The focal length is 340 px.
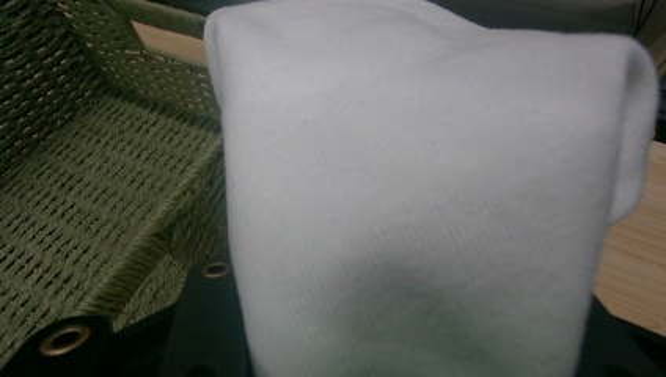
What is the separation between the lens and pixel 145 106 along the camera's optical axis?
35.5 centimetres

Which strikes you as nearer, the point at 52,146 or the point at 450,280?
the point at 450,280

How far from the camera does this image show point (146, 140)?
330 mm

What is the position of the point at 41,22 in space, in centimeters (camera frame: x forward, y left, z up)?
(29.6, 25.3, 14.4)

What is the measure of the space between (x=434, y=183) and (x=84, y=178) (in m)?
0.35

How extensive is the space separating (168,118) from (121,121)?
47 millimetres

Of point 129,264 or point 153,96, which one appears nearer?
point 129,264

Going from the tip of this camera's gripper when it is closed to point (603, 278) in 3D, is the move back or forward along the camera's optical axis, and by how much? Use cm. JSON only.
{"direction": "forward", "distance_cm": 13.7}

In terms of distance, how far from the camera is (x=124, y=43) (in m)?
0.30

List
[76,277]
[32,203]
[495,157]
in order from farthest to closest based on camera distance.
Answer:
[32,203]
[76,277]
[495,157]

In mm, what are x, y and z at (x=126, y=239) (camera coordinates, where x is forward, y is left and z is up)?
(273, 165, -41)

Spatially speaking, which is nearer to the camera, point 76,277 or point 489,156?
point 489,156

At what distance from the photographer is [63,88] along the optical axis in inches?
12.98

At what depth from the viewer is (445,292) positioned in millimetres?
50

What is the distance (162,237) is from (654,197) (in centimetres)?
37.2

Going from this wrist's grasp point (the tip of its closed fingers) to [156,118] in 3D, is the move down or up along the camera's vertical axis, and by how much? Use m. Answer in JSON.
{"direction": "up", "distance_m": 0.077}

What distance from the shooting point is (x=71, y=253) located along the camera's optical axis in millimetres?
269

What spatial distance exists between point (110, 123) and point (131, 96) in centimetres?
3.9

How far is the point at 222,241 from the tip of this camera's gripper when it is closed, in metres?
0.12

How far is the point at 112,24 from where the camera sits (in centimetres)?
28.9

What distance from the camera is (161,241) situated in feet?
0.51

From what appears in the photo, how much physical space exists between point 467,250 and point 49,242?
33.6cm

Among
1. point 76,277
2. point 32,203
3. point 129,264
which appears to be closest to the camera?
point 129,264

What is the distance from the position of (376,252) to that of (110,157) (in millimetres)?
348

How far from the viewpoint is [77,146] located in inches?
12.92

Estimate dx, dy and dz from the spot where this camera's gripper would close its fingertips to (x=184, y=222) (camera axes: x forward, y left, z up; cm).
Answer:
(5.3, 8.0, -1.0)

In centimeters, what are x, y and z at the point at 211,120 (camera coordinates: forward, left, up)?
(33.9, 12.0, 6.8)
